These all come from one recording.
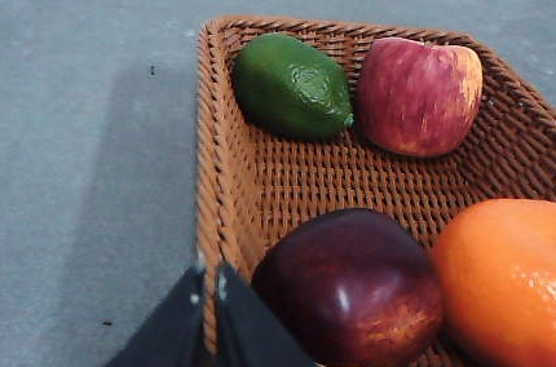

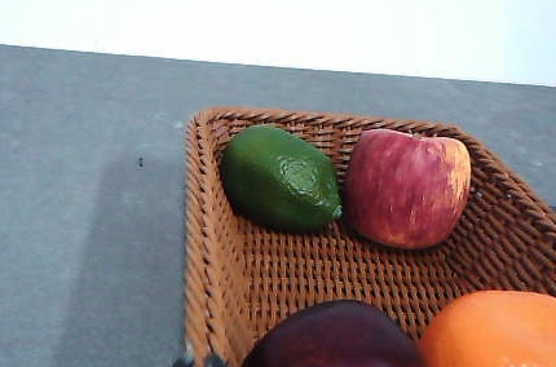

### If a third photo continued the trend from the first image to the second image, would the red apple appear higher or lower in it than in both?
Lower

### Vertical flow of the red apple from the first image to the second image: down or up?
Down

